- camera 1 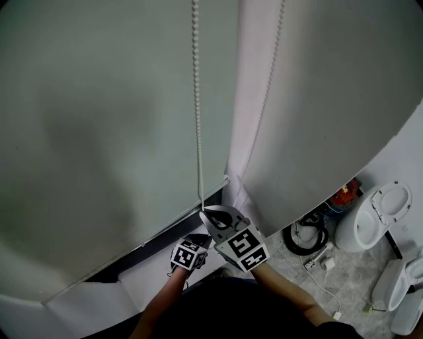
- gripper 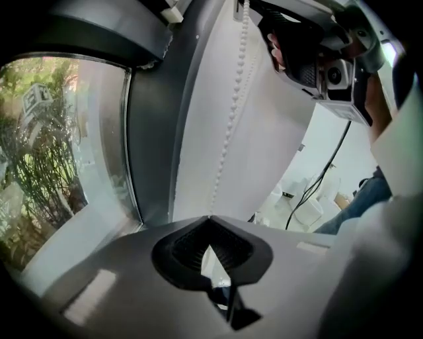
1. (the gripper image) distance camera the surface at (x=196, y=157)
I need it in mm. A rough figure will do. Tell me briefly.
Looks like 215 mm.
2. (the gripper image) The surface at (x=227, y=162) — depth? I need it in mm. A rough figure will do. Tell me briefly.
I'd estimate 205 mm.
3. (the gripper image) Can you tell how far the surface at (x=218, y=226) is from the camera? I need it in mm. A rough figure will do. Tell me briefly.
I'd say 69 mm.
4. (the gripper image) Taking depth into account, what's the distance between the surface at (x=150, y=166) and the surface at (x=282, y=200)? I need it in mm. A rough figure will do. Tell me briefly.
~2270 mm
